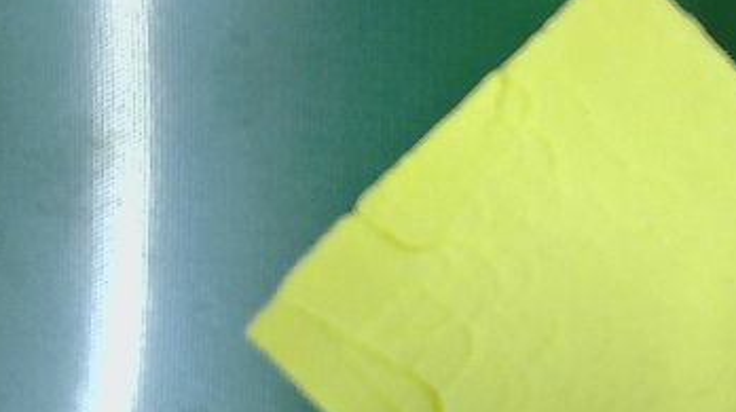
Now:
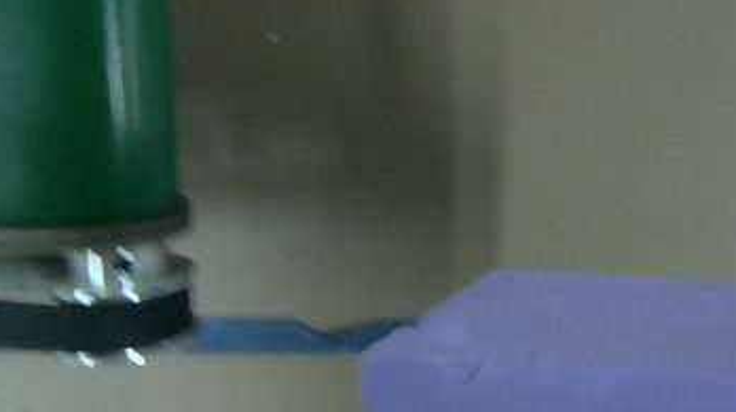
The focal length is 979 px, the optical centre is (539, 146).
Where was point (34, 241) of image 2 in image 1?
out of view
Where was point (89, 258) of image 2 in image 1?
out of view
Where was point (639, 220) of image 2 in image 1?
out of view
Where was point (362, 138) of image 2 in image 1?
out of view
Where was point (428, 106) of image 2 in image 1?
out of view
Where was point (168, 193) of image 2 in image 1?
out of view
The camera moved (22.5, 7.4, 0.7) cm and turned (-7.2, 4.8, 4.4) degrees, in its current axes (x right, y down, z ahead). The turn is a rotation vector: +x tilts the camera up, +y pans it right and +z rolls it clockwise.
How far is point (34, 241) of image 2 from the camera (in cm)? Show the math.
Same point in image 1: out of view, so can't triangulate
Estimated depth ≈ 18.2 cm
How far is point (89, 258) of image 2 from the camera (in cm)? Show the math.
Same point in image 1: out of view, so can't triangulate
Estimated depth ≈ 18.4 cm
